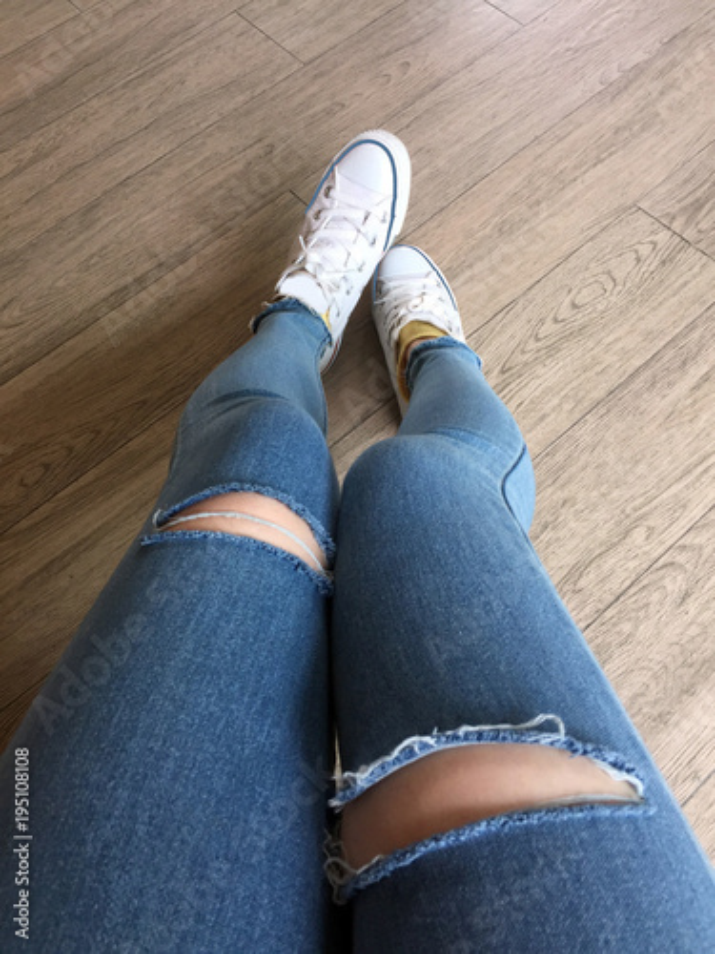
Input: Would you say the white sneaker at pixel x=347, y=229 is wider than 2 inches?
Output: yes
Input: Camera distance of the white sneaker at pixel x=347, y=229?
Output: 34.5 inches
